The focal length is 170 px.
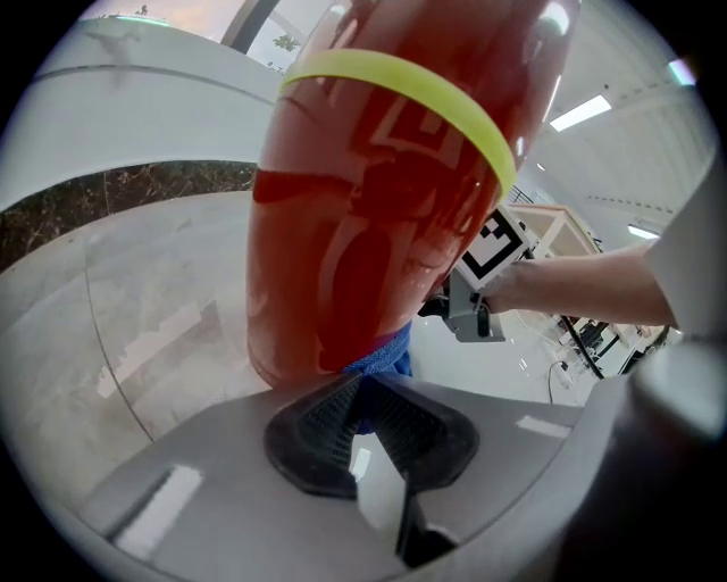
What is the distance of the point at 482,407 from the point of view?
1.87 inches

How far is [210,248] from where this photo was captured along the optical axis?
21.4 centimetres

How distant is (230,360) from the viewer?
0.406 feet

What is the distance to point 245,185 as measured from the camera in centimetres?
44.6

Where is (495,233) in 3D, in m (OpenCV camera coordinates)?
(0.113, -0.045, 0.119)

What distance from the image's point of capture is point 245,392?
112 mm

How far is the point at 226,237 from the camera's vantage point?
25.1cm

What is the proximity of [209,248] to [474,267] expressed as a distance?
347 mm

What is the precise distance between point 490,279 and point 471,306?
0.106ft

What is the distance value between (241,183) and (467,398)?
0.672 m

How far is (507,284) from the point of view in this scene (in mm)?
146

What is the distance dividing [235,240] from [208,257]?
0.068 metres

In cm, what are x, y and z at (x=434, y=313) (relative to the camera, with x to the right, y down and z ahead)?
(9.6, 3.4, 21.4)

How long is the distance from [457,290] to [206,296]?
26.9 cm

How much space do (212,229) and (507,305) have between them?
464 mm

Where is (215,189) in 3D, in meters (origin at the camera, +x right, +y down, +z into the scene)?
(-0.410, -0.277, 0.355)

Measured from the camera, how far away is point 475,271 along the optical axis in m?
0.134

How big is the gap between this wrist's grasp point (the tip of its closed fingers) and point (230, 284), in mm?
196

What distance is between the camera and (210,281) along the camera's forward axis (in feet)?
0.570
